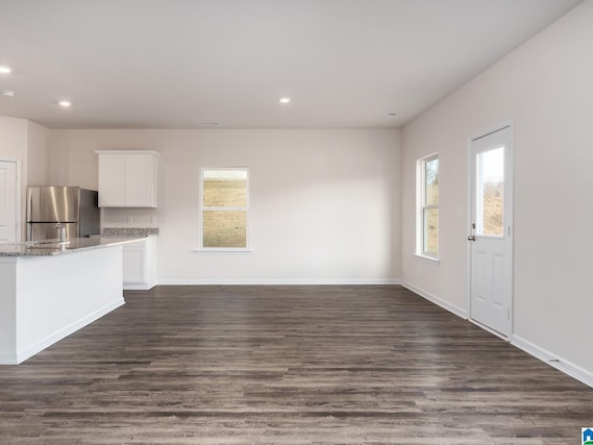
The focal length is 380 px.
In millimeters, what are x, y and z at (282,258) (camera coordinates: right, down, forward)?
(-240, 640, 6600)

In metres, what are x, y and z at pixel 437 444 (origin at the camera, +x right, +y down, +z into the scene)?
(0.71, 1.12, 1.91)

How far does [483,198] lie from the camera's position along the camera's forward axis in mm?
4075

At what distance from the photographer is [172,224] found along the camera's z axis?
21.4 ft

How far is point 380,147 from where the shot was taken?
660 cm

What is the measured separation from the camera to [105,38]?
3189mm

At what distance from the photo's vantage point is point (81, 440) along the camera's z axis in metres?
1.92

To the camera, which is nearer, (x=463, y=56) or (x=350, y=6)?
(x=350, y=6)

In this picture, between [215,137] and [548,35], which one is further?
[215,137]

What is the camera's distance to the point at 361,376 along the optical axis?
2720 mm

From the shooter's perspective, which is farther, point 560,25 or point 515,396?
point 560,25

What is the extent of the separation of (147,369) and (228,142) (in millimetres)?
4467

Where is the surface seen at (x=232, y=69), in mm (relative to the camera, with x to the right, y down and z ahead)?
(-659, -1587, 3884)

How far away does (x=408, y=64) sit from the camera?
148 inches

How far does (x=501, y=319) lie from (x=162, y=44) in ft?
13.4

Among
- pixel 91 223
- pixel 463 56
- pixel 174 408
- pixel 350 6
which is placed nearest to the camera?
pixel 174 408

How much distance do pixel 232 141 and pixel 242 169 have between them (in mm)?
511

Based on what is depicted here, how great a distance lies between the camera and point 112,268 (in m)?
4.77

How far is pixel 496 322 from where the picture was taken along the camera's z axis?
3762 mm

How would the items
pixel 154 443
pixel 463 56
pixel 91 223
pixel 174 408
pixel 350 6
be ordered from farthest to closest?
pixel 91 223 → pixel 463 56 → pixel 350 6 → pixel 174 408 → pixel 154 443

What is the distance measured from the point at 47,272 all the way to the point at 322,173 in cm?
440

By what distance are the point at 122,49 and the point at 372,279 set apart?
5058mm

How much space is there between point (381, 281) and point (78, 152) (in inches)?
226
